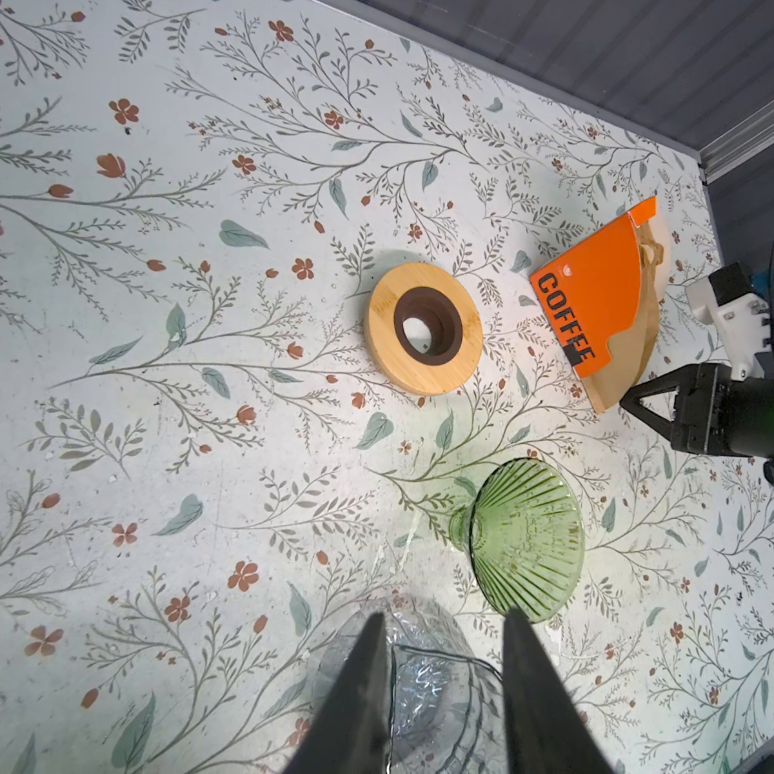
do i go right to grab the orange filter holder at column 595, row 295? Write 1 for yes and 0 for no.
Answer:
1
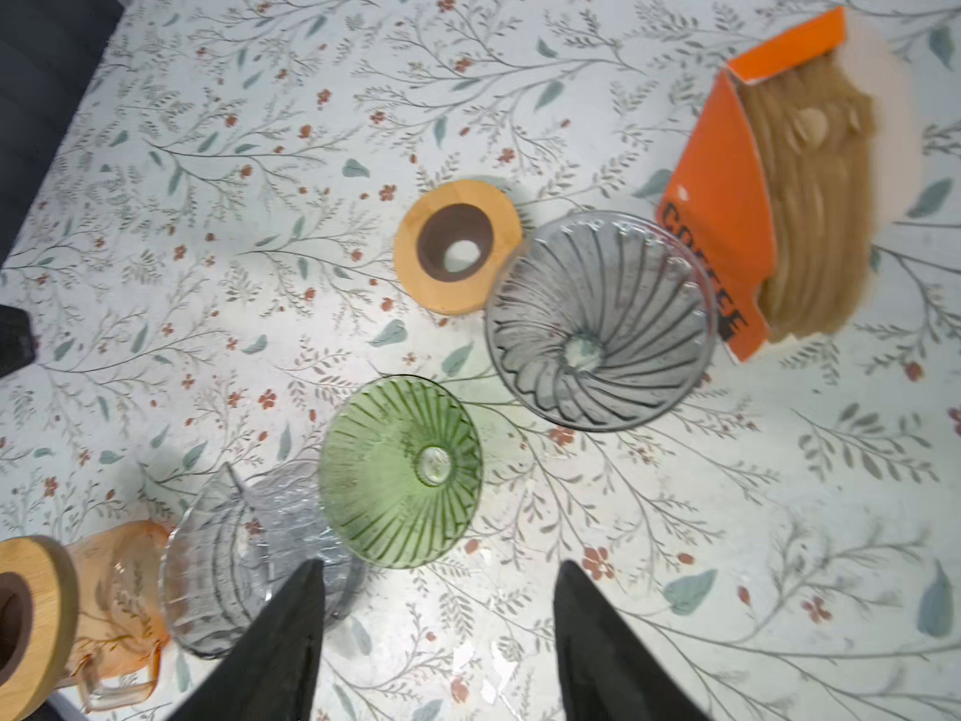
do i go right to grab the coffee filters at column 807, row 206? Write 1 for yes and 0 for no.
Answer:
1
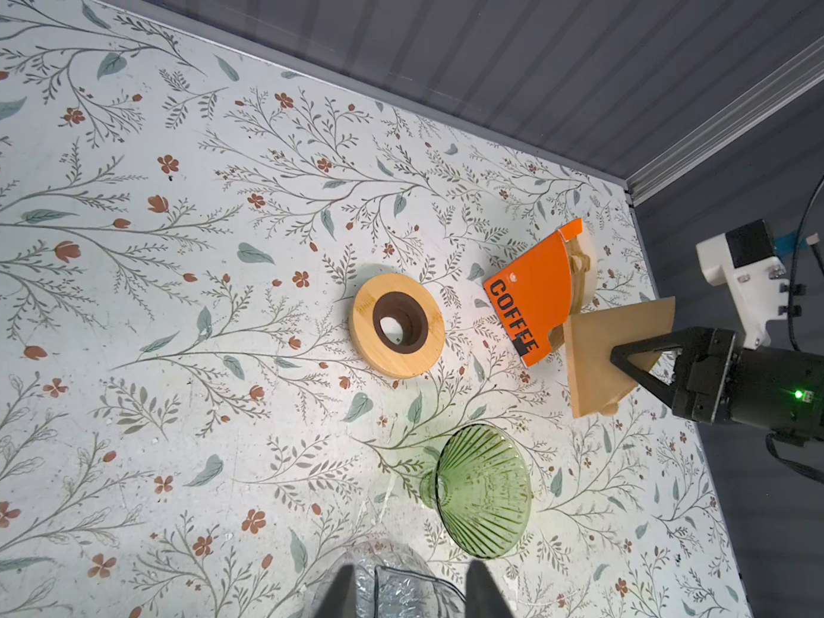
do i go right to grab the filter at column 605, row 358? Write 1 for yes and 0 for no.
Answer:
1
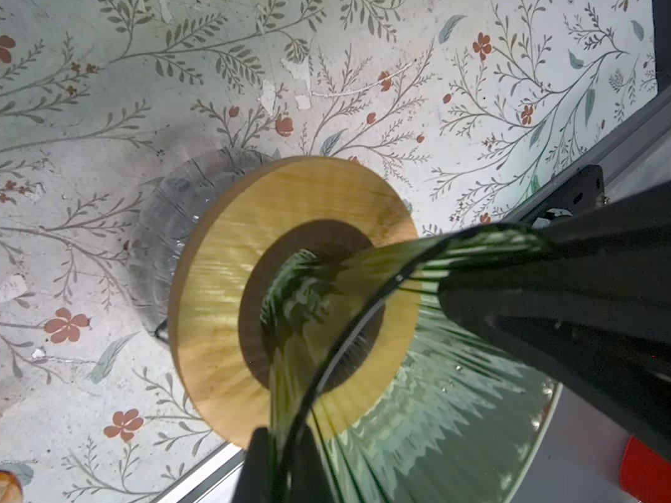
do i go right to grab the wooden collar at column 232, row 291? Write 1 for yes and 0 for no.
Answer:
0
